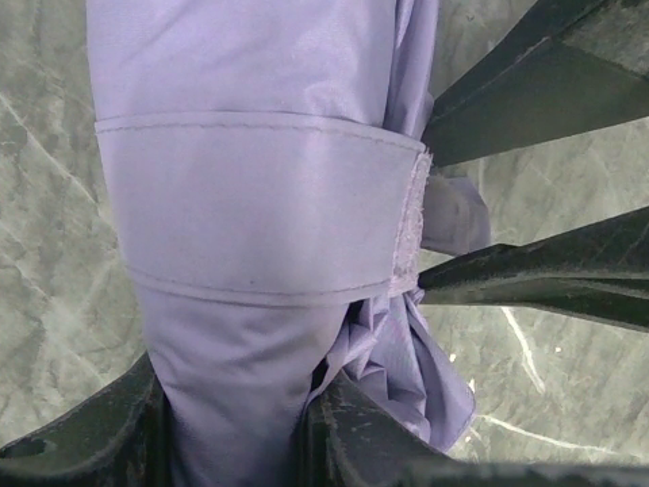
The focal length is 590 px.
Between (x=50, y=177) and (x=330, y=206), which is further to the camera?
(x=50, y=177)

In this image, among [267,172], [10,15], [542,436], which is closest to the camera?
[267,172]

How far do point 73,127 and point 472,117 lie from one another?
0.306 feet

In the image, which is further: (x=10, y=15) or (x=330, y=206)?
(x=10, y=15)

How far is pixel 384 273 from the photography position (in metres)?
0.108

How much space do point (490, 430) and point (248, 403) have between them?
0.466ft

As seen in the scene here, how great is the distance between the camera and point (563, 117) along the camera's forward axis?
14.7cm

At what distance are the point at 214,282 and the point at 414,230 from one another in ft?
0.155

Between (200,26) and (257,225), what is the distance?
0.106 feet

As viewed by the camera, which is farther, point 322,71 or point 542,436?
point 542,436

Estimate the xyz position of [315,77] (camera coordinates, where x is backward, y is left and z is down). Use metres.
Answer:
(-0.091, 0.002, -0.025)

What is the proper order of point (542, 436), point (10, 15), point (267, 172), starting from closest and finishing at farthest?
point (267, 172) < point (10, 15) < point (542, 436)

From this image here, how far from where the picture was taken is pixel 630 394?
0.231 meters

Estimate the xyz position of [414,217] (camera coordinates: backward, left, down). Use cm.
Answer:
(-12.0, -1.8, -0.5)

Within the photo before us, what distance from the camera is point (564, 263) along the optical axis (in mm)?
115

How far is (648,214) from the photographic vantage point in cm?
10.4

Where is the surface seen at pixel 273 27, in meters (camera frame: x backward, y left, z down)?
(-0.090, 0.008, -0.033)

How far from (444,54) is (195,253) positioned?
0.106 metres

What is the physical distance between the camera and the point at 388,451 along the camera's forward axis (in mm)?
75

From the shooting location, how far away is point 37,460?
0.064 meters

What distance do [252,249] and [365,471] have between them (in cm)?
3.9

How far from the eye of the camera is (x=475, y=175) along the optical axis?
180 millimetres

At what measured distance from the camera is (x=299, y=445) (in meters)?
0.097
